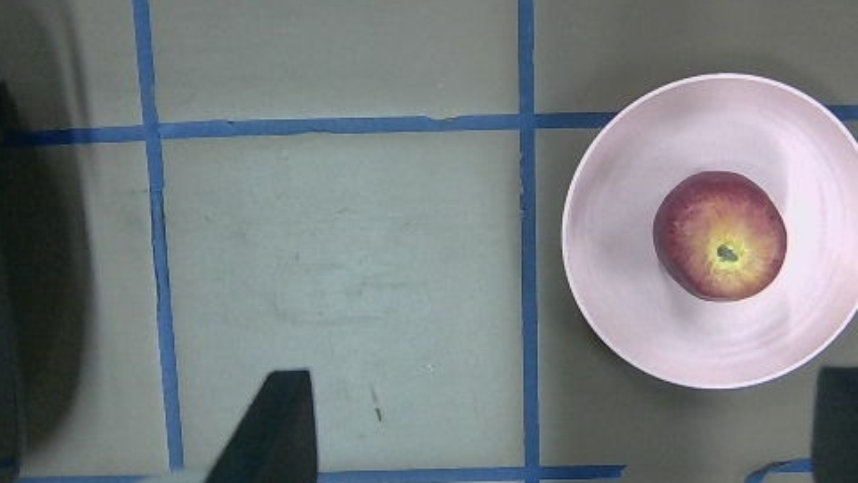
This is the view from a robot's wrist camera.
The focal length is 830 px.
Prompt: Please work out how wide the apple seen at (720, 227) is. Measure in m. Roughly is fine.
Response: 0.07 m

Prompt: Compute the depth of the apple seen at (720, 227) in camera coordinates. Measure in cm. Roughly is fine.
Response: 46 cm

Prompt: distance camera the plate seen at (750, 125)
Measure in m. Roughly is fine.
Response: 0.52 m

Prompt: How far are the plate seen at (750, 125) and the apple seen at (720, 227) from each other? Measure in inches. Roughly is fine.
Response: 3 in

